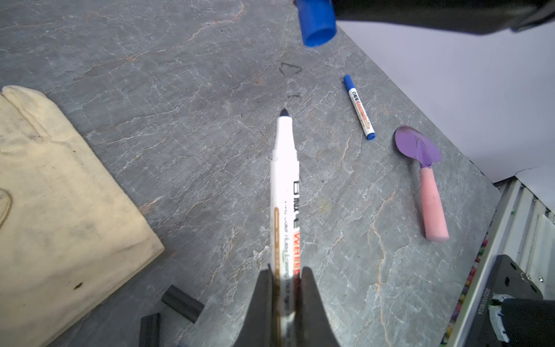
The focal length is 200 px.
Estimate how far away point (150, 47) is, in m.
0.287
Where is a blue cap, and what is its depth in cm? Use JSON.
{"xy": [316, 15], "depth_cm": 7.2}
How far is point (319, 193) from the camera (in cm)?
26.0
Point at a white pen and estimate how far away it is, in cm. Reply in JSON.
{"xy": [286, 289], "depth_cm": 7.6}
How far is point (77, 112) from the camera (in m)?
0.218
